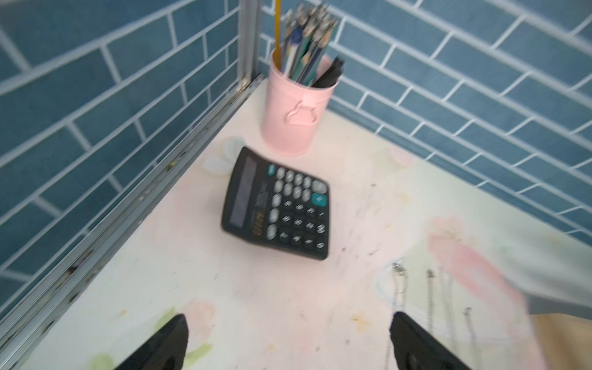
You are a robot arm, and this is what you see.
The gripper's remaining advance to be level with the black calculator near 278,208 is 17.4cm.
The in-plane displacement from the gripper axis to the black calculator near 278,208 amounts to 1.4cm to the left and 4.6cm down.
